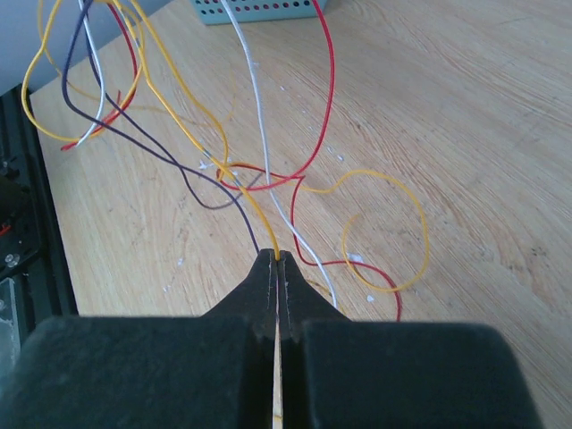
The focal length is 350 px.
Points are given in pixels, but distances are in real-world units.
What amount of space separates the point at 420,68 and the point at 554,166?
0.540 feet

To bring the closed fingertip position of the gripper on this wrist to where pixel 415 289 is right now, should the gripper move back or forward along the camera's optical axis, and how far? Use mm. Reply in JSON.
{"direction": "forward", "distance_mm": 116}

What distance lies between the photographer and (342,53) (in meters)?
0.416

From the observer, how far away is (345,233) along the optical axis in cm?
30.3

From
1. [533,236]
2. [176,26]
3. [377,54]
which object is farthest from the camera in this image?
[176,26]

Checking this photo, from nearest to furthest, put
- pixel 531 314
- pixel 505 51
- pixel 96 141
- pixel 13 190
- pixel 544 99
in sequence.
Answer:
pixel 531 314 < pixel 544 99 < pixel 505 51 < pixel 13 190 < pixel 96 141

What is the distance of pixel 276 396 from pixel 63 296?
0.386 meters

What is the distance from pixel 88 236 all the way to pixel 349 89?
0.335 meters

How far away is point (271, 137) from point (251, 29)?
8.52 inches

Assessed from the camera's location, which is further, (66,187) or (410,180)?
(66,187)

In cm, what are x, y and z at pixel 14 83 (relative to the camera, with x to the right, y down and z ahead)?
(-49.8, -24.3, 63.2)

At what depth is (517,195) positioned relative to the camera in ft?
0.901

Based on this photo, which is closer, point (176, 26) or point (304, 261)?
point (304, 261)

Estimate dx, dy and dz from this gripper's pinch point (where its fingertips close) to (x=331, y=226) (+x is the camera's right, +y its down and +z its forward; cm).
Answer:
(4.4, -0.9, 16.2)

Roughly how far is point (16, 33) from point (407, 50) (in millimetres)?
639

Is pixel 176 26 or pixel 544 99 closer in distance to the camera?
pixel 544 99

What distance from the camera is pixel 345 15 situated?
448 mm

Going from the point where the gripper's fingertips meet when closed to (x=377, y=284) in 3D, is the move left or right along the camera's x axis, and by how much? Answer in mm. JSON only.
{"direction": "right", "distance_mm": 76}

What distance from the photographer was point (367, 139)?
34.4 centimetres

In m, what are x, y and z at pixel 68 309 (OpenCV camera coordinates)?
(-0.224, 0.095, 0.354)

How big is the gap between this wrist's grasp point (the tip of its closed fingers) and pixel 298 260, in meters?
0.158

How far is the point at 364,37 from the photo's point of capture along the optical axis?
41.6 centimetres

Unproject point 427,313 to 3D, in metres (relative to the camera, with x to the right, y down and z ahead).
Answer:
(0.102, 0.070, 0.254)

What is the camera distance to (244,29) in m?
0.504

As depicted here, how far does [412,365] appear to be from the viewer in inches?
1.19

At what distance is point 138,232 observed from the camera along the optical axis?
0.375 meters

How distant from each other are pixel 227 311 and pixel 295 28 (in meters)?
0.474
